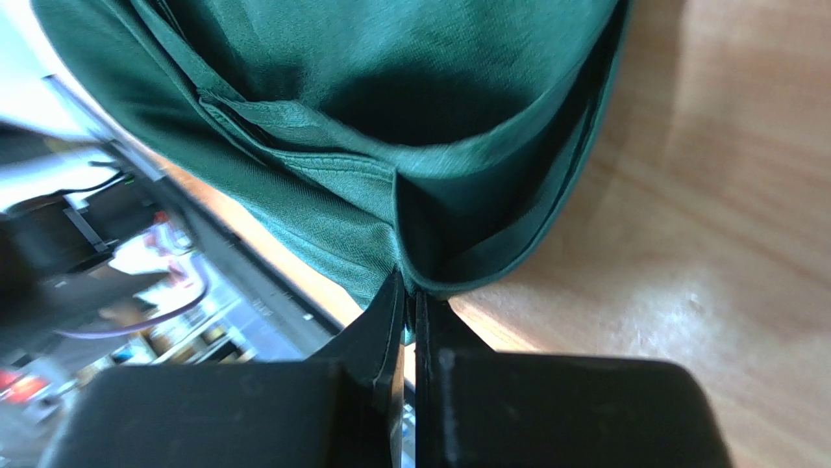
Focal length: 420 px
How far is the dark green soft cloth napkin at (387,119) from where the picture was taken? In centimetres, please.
11.3 cm.
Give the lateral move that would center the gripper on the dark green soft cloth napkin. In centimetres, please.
0.5 cm to the left.
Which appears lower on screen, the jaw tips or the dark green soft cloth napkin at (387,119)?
The jaw tips.
